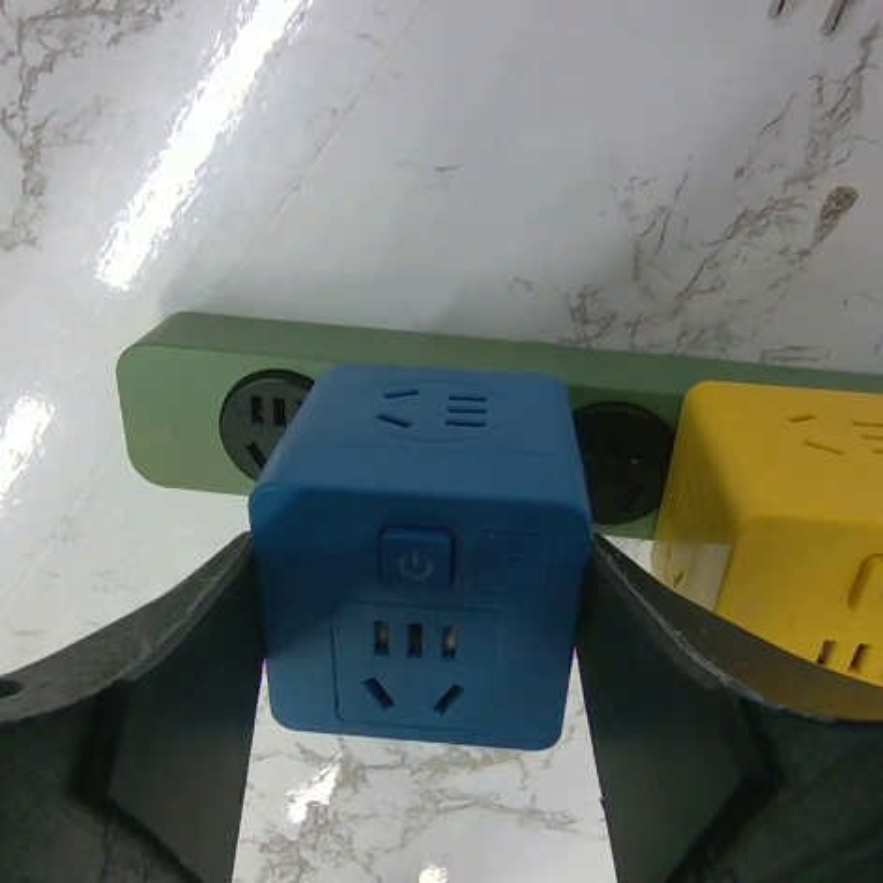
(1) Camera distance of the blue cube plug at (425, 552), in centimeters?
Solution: 12.7 cm
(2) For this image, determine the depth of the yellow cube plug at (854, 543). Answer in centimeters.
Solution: 13.0 cm
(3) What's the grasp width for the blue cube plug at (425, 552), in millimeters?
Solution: 58 mm
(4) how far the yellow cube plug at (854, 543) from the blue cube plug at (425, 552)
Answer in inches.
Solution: 3.0 in
